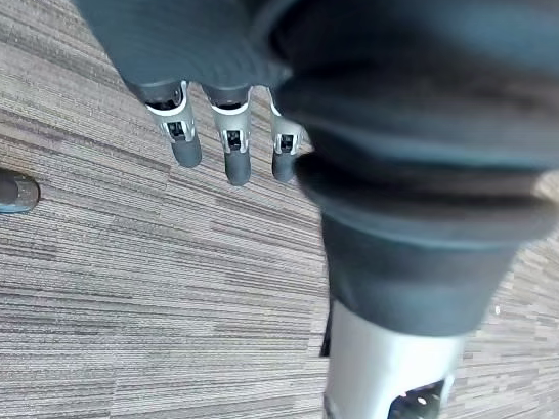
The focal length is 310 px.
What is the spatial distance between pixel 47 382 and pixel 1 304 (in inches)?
5.75

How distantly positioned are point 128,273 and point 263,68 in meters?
0.57

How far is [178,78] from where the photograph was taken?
0.308ft

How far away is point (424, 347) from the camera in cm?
7.8

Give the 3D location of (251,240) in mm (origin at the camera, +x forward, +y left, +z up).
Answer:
(696, 64, -71)

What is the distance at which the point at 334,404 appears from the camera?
11.2 cm

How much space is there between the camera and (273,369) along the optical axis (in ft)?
2.40

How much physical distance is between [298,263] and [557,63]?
2.427 feet

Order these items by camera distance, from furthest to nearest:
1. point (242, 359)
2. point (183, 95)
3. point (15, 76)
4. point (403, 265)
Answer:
point (242, 359), point (15, 76), point (183, 95), point (403, 265)

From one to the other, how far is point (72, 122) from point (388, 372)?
1.929 feet

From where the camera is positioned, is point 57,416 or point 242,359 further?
point 242,359

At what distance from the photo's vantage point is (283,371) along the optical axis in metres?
0.75

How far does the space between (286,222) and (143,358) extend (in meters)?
0.40

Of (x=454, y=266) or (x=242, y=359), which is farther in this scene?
(x=242, y=359)

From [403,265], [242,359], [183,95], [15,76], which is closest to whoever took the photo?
[403,265]

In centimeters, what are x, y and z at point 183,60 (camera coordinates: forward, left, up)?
(8.4, 2.6, 4.0)

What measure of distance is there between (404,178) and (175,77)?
2.83 inches

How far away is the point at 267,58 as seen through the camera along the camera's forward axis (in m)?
0.07

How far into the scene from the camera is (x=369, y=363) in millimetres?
85

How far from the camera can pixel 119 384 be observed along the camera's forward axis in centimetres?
54.7

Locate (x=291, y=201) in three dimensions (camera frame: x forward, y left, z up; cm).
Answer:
(75.7, -2.8, 1.9)

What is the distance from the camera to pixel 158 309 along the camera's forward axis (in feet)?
1.92

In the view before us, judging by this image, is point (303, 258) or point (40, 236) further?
point (303, 258)
